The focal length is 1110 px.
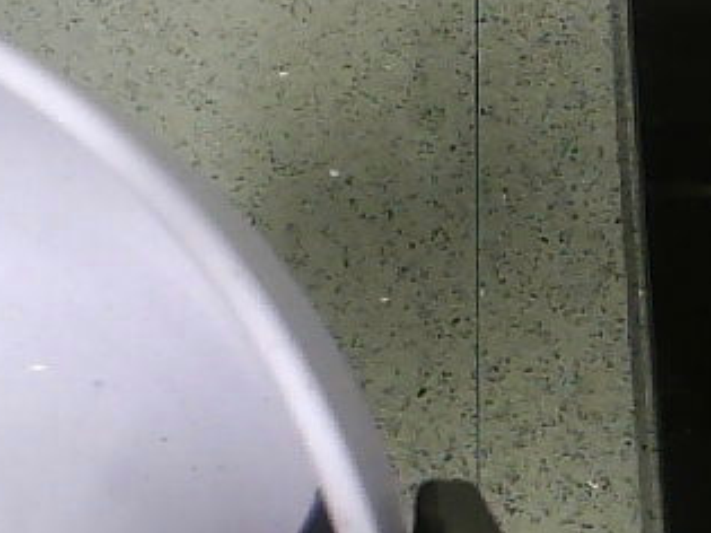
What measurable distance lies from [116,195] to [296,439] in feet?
0.12

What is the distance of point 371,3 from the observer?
448 millimetres

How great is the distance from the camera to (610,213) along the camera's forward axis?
15.90 inches

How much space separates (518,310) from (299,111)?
0.376 feet

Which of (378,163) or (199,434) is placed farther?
(378,163)

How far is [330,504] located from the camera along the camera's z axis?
0.10 metres

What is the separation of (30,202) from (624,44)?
1.097 ft

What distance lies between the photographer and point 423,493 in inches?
4.44

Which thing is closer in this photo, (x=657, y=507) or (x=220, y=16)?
(x=657, y=507)

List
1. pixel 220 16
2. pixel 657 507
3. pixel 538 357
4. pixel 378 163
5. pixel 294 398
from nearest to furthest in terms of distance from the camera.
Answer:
pixel 294 398, pixel 657 507, pixel 538 357, pixel 378 163, pixel 220 16

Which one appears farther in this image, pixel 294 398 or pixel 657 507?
pixel 657 507

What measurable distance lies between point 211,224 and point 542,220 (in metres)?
0.32

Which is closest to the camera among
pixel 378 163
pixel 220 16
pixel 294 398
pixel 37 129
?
pixel 294 398

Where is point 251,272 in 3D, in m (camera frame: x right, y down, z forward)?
(-0.009, 0.000, 0.099)

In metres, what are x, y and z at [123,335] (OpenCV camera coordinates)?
(-0.031, 0.009, 0.149)

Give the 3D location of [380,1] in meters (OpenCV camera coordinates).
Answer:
(0.010, -0.106, 0.449)

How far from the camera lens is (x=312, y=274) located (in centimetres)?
40.0

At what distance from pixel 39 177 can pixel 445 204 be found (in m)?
0.28

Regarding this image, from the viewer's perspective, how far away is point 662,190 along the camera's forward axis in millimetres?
403

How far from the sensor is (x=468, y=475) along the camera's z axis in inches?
14.41

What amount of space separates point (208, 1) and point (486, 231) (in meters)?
0.15

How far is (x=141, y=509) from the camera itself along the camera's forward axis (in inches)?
6.07

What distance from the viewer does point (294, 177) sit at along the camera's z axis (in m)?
0.42
